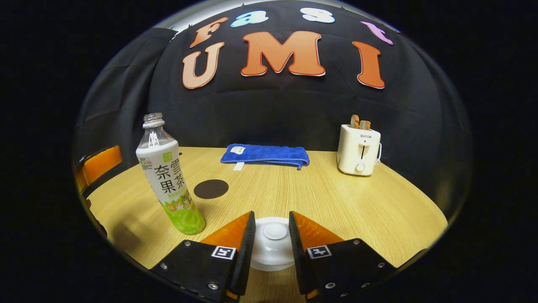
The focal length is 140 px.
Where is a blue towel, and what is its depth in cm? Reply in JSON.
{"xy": [241, 152], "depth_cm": 55.7}
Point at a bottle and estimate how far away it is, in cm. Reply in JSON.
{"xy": [157, 150], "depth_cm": 10.1}
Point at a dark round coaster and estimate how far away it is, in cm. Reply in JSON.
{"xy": [212, 188], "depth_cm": 31.8}
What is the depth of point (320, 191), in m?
0.309
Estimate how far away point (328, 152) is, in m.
0.620
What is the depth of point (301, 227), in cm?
10.3
